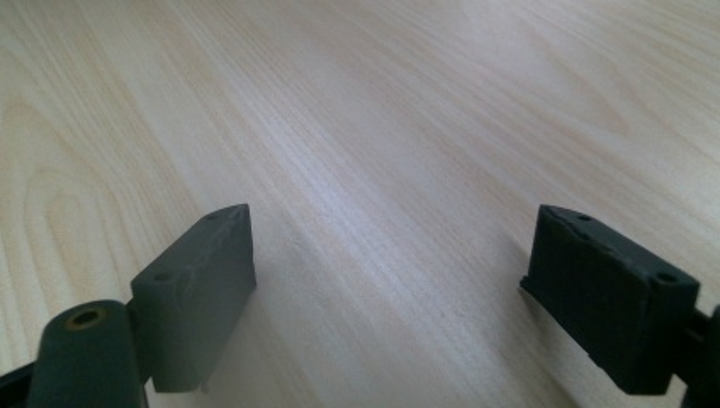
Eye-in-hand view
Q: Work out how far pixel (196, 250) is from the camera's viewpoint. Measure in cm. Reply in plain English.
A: Relative to the camera, pixel (196, 250) sits at a depth of 6.4 cm.
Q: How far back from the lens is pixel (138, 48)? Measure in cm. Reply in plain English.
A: Pixel (138, 48) has a depth from the camera of 15.0 cm.
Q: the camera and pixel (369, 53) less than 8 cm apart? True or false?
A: false
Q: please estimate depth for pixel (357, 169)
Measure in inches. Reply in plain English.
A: The estimated depth of pixel (357, 169) from the camera is 4.7 in.
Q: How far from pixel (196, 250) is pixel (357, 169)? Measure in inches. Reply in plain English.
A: The 3D distance between pixel (357, 169) and pixel (196, 250) comes to 2.6 in.
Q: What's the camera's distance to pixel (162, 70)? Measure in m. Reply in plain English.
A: The camera sees pixel (162, 70) at a depth of 0.144 m.
